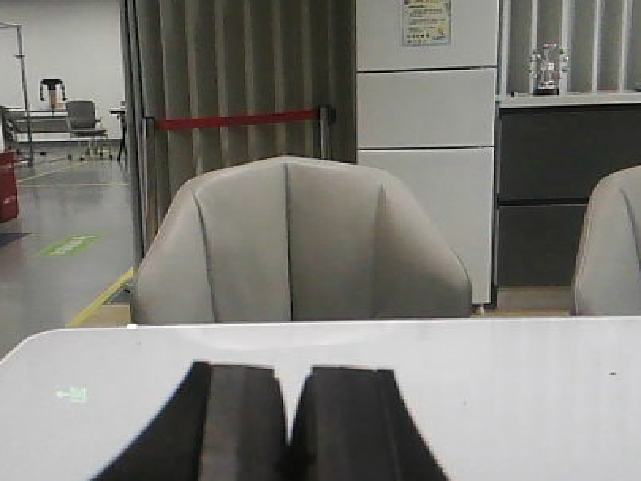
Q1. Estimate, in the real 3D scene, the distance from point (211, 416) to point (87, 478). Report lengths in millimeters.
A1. approx. 514 mm

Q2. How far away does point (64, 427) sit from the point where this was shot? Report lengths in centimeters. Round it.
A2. approx. 65 cm

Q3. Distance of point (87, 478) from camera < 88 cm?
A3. yes

